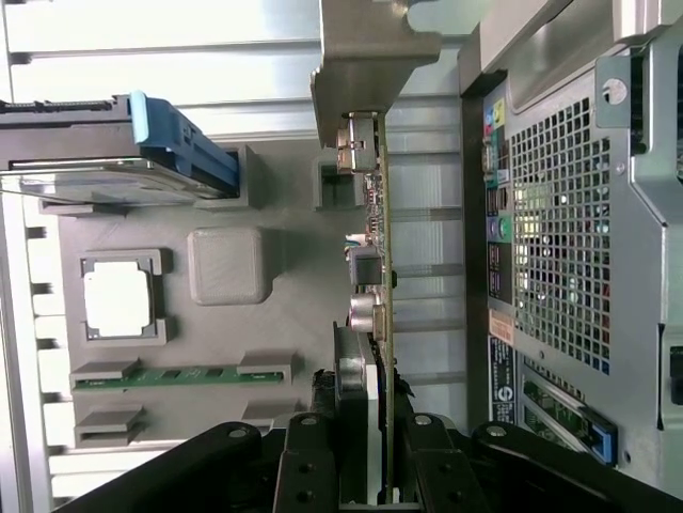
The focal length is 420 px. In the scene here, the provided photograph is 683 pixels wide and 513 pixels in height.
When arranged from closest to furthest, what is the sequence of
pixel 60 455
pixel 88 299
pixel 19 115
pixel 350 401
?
pixel 350 401 → pixel 19 115 → pixel 88 299 → pixel 60 455

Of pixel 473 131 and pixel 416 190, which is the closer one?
pixel 473 131

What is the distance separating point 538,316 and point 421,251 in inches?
4.01

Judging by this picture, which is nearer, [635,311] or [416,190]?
[635,311]

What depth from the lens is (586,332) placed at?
0.178 meters

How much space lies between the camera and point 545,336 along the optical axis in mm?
210

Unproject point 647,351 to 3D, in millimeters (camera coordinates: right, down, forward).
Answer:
(104, 31, 141)

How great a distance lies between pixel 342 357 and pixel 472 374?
0.642ft

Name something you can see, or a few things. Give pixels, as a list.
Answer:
- card [381,267]

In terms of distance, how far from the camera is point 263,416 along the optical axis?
0.929ft

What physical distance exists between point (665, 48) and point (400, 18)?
0.390ft

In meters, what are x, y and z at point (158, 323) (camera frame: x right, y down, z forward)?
(-0.124, 0.042, 0.284)

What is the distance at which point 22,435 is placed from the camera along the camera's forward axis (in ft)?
1.002

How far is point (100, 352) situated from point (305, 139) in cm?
20.7

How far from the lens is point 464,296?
28.9 centimetres

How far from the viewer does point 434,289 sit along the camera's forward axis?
304mm

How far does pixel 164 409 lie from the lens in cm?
29.9

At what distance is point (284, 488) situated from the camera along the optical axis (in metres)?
0.077
